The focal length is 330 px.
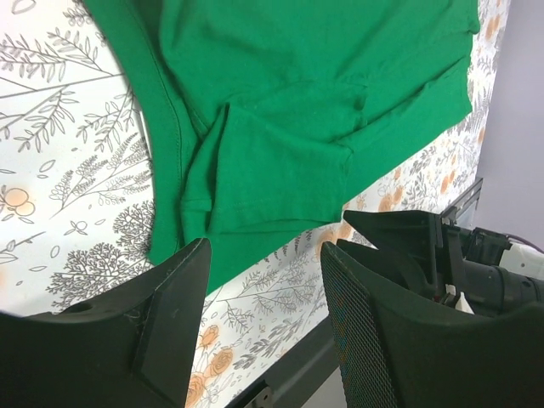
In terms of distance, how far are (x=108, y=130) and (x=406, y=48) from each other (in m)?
0.365

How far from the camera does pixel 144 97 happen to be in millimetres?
200

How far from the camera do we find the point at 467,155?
738 millimetres

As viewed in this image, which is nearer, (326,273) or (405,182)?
(326,273)

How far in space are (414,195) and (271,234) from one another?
0.364 m

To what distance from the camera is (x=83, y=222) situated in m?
0.198

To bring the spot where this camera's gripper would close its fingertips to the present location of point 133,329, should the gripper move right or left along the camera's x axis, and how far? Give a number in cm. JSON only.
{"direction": "left", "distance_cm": 2.6}

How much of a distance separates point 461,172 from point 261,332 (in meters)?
0.626

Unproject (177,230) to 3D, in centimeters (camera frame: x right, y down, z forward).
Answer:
(-6.3, 1.7, 23.9)

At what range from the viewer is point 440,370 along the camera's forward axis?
5.3 centimetres

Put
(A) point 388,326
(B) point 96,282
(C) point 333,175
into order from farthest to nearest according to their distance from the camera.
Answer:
1. (C) point 333,175
2. (B) point 96,282
3. (A) point 388,326

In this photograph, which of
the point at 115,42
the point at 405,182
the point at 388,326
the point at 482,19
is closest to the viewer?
the point at 388,326

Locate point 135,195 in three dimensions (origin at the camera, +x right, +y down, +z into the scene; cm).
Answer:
(-8.4, -0.8, 21.7)

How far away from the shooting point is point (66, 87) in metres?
0.174

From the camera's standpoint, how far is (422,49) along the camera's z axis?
1.424ft

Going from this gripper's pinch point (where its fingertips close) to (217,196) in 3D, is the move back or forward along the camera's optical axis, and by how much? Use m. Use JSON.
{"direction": "forward", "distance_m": 0.090}

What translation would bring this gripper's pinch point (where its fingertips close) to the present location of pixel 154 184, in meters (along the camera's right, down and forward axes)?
(-0.073, -0.033, 0.075)

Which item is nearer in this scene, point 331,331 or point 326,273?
point 326,273

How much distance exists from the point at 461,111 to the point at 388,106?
0.869ft

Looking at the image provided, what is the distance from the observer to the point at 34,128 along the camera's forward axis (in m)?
0.169

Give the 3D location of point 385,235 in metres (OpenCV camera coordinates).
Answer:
(0.108, 0.026, 0.299)

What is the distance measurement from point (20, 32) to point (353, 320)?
0.629 ft

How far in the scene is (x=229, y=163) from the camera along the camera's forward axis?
0.798 ft

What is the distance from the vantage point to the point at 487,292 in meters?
0.257

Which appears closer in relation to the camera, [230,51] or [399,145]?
[230,51]

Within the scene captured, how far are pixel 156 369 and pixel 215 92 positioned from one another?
7.29 inches

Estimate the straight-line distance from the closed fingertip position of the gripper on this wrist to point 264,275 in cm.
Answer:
19.1
